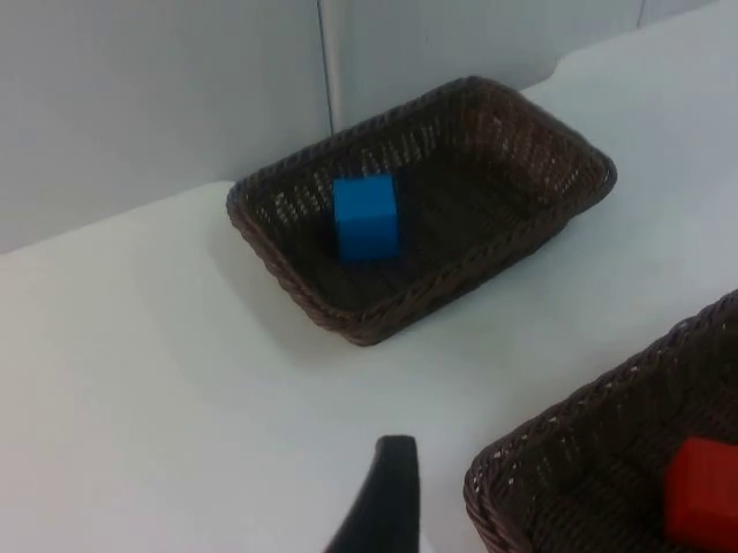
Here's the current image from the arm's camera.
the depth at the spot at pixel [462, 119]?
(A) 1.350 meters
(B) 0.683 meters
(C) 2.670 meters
B
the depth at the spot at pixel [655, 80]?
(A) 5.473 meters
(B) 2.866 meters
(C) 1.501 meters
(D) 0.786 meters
D
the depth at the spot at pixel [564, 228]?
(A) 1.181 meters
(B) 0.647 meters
B
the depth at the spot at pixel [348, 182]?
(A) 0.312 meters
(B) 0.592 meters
B
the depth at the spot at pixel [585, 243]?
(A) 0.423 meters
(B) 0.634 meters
B
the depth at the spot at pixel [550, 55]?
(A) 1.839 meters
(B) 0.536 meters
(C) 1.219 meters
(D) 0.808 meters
D
